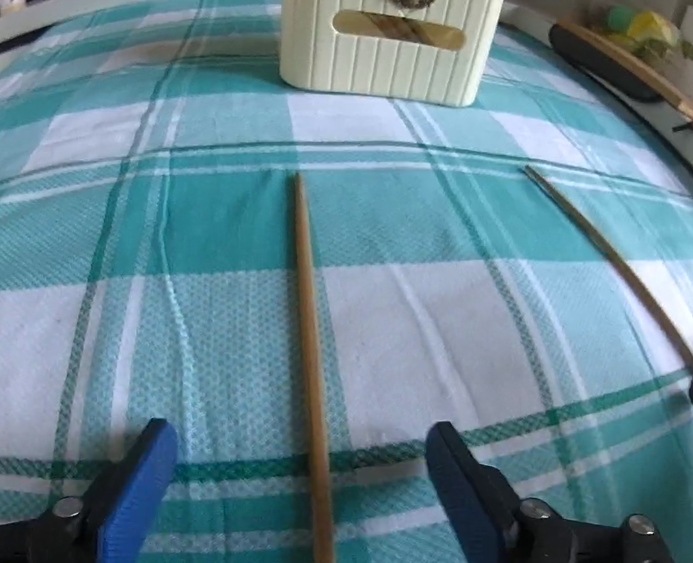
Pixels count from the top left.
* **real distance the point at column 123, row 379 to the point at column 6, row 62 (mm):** 759
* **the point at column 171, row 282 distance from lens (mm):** 147
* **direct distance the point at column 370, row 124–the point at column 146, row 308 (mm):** 184
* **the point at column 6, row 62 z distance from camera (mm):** 446
